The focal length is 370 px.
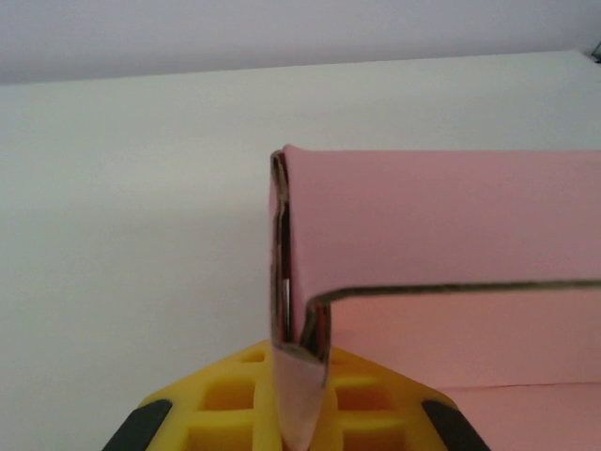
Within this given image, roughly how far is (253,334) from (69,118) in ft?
0.940

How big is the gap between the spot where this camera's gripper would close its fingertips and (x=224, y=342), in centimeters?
16.3

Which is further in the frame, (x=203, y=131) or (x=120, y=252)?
(x=203, y=131)

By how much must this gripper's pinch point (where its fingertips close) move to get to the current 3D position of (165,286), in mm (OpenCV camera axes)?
(-96, 9, 169)

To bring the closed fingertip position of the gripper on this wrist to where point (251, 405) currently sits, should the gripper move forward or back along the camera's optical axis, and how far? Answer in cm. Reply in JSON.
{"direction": "back", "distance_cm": 2.2}

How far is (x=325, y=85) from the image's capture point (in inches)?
17.54

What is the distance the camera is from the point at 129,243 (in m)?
0.280

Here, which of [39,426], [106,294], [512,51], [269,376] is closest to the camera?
[269,376]

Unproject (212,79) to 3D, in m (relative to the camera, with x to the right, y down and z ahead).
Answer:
(-0.099, -0.170, 0.427)

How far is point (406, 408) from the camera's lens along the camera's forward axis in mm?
62

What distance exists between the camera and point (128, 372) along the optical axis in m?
0.224

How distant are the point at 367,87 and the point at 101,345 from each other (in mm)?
392

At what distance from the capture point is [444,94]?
1.518 feet

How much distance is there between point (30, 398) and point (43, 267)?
0.090 m

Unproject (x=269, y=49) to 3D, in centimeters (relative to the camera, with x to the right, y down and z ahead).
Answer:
(-3.7, -23.6, 49.2)

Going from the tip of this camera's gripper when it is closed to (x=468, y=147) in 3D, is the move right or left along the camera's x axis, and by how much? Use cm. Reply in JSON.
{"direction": "right", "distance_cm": 18.5}

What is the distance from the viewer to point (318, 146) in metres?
0.375

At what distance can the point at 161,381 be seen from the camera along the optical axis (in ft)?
0.731

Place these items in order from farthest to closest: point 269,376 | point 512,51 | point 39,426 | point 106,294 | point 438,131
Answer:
point 512,51, point 438,131, point 106,294, point 39,426, point 269,376

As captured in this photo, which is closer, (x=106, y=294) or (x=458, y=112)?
(x=106, y=294)

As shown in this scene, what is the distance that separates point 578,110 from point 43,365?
626 millimetres

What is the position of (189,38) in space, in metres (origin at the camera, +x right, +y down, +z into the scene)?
(-0.134, -0.232, 0.452)

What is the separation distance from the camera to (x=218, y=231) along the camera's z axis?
0.296 meters

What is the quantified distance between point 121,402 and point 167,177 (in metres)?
0.185

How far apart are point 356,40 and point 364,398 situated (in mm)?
535

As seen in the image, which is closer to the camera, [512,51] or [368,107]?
[368,107]

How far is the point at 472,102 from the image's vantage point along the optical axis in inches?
18.01
